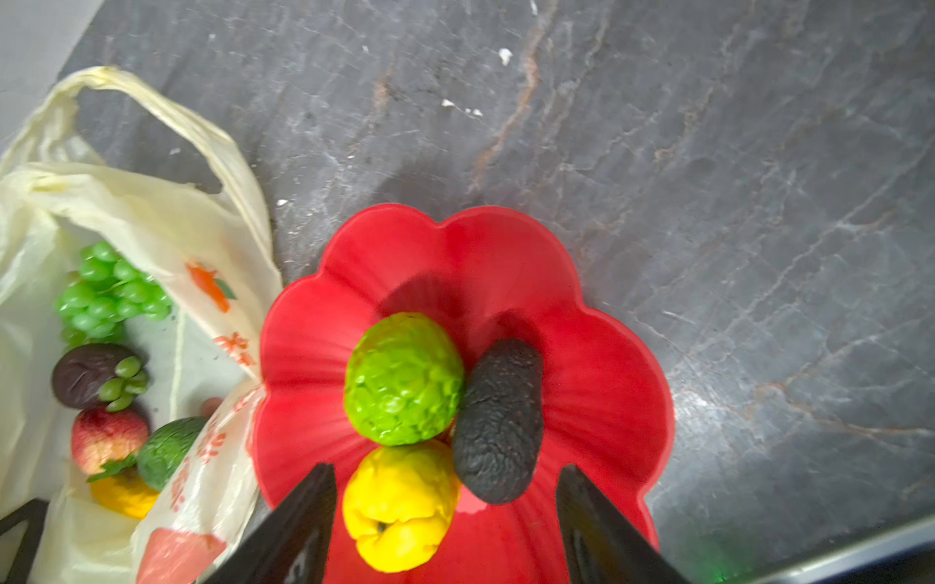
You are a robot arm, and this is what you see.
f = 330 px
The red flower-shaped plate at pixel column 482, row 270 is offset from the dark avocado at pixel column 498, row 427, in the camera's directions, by 0.5 cm left, 7.9 cm up and 3.5 cm forward.
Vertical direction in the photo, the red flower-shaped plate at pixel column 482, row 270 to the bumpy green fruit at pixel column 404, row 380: down.
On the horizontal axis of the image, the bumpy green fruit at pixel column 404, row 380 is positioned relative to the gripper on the left.
